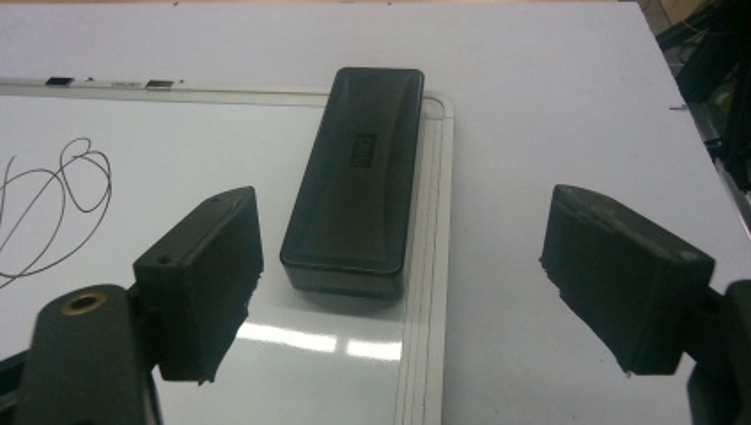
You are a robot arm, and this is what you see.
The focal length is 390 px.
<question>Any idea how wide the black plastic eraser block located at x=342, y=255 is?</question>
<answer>5.0 centimeters</answer>
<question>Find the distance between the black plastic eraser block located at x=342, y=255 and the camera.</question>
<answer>15.2 centimeters</answer>
